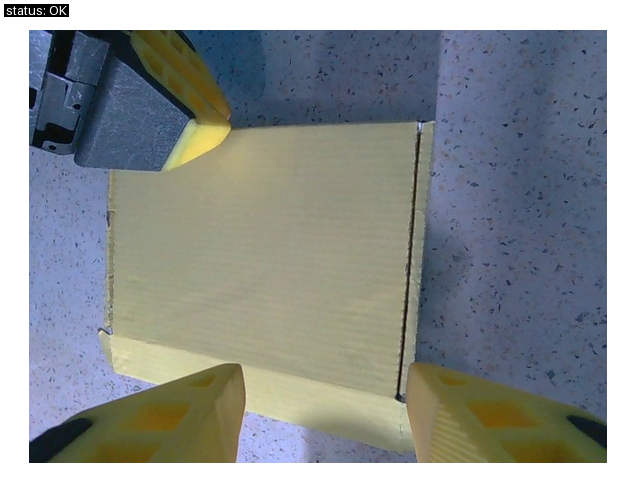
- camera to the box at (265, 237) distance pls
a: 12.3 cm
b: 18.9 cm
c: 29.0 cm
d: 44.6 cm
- b: 18.9 cm
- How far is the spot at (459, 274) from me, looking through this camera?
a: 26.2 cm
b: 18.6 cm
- b: 18.6 cm
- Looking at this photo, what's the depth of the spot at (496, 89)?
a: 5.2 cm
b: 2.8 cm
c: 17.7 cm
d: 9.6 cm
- c: 17.7 cm
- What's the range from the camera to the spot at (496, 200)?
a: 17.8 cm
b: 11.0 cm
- a: 17.8 cm
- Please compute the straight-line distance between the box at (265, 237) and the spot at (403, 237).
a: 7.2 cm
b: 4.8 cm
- a: 7.2 cm
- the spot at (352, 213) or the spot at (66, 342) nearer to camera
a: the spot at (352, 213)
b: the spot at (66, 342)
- a: the spot at (352, 213)
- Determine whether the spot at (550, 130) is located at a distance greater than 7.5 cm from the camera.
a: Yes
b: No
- a: Yes
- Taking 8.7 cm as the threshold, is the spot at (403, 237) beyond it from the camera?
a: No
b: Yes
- b: Yes
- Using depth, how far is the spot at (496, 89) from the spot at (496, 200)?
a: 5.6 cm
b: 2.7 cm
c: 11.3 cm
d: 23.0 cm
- a: 5.6 cm
